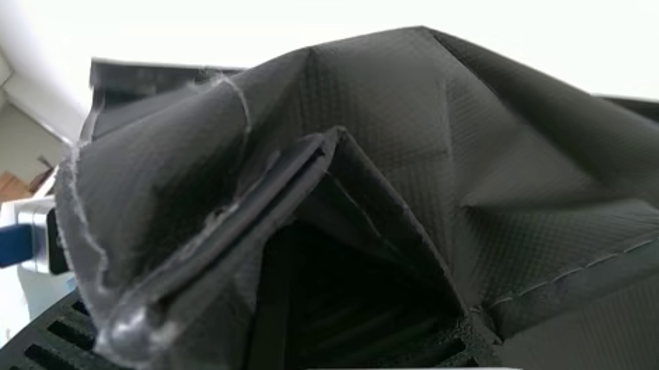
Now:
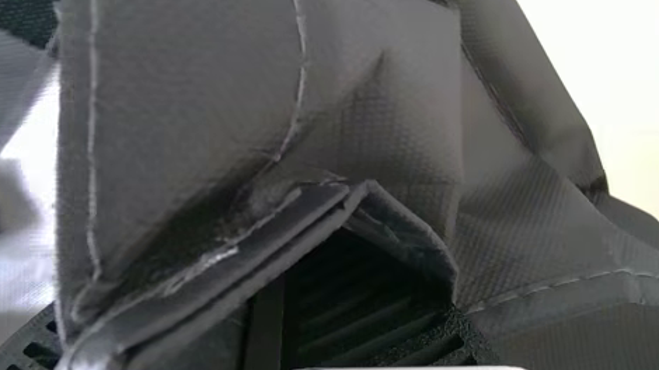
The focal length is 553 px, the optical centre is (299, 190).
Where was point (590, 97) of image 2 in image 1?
out of view
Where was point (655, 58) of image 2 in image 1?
out of view
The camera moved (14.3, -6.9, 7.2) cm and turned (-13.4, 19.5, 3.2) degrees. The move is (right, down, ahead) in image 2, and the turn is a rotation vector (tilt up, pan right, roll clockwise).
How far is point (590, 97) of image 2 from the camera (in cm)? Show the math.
Match in image 1: out of view, so can't triangulate
Depth ≈ 38.5 cm
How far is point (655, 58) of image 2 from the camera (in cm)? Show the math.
Match in image 1: out of view, so can't triangulate
Depth ≈ 32.8 cm
